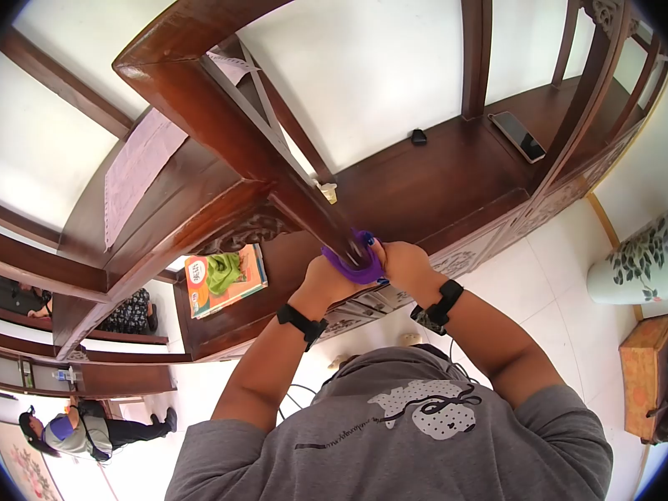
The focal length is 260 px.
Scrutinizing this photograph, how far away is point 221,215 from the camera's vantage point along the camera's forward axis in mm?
153

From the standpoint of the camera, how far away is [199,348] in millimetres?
623

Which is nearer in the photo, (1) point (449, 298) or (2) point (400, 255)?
(1) point (449, 298)

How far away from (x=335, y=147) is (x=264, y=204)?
1.426 feet

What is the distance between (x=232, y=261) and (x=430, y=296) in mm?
464

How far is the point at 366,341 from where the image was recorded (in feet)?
4.452

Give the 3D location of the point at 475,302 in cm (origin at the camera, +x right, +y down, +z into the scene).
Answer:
(21.1, 7.7, 33.7)

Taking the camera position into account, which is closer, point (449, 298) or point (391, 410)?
point (391, 410)

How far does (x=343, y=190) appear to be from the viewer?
0.622 meters

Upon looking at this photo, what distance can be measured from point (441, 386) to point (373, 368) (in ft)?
0.491

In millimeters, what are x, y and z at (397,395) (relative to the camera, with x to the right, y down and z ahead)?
(80, 180, 277)

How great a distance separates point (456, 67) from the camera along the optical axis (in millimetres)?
412

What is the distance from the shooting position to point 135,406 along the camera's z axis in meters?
1.916

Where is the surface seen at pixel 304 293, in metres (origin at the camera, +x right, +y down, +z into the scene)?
(-0.045, 0.066, 0.390)

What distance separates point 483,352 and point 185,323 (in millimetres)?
766

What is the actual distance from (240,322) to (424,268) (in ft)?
1.542

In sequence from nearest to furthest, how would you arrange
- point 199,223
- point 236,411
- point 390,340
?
point 199,223 → point 236,411 → point 390,340

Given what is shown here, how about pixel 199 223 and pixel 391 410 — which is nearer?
pixel 199 223

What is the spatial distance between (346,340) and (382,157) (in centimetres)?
112.3

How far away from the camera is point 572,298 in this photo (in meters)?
0.991

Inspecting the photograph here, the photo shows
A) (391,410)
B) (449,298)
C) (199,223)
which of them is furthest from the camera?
(449,298)

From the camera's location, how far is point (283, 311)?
1.237ft

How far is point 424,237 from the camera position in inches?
20.35
